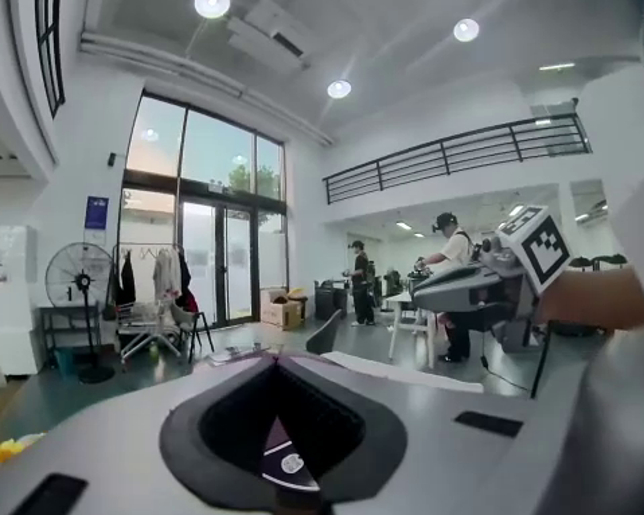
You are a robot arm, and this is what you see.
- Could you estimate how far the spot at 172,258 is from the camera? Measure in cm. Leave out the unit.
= 230.2
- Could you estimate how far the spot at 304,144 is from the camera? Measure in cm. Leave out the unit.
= 519.0
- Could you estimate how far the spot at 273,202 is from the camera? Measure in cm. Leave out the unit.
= 461.9
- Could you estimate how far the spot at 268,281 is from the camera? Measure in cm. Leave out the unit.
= 441.8
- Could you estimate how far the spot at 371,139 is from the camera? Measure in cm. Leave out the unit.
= 491.8
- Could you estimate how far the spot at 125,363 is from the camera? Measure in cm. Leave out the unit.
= 152.5
